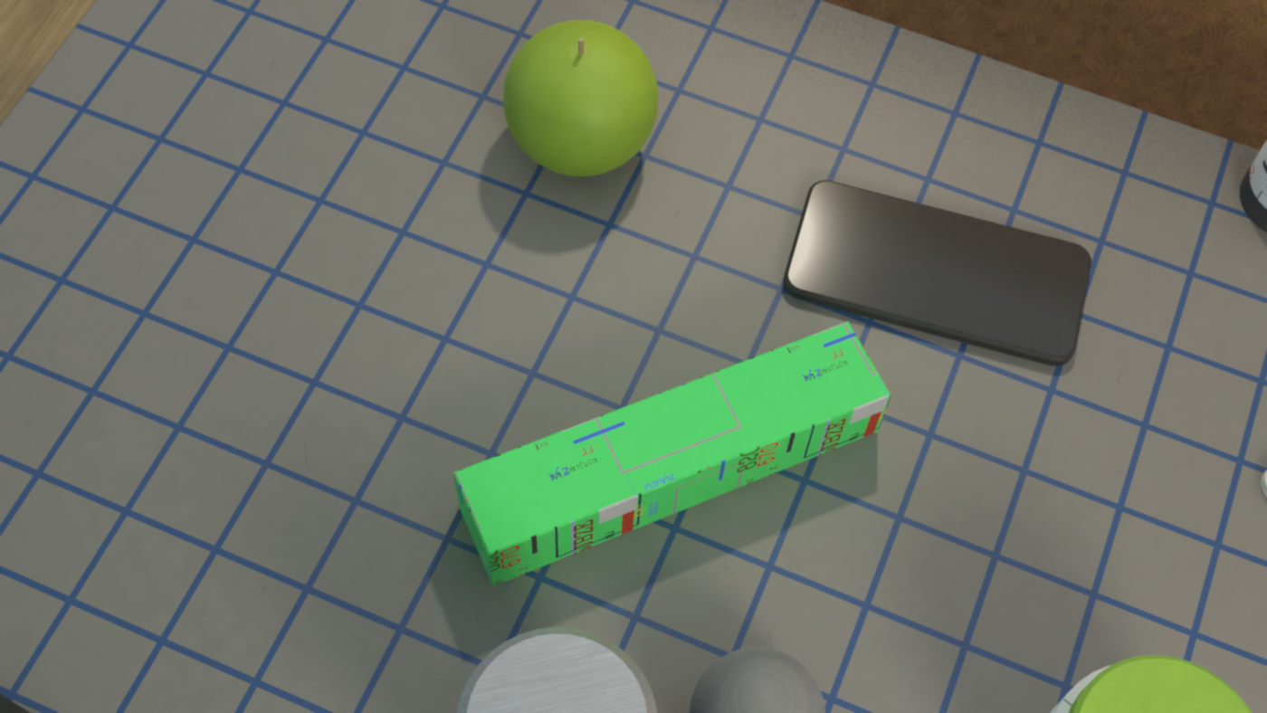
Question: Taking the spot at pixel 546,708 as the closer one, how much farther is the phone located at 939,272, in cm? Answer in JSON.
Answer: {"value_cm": 21.4}

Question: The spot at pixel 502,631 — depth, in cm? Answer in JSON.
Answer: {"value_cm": 71.8}

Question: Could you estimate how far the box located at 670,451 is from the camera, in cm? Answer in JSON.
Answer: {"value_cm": 71.9}

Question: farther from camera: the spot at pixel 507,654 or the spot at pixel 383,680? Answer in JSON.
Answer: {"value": "spot at pixel 383,680"}

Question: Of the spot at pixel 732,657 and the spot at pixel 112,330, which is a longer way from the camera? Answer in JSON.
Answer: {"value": "spot at pixel 112,330"}

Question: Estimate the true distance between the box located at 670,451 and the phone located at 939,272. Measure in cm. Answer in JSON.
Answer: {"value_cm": 18.1}

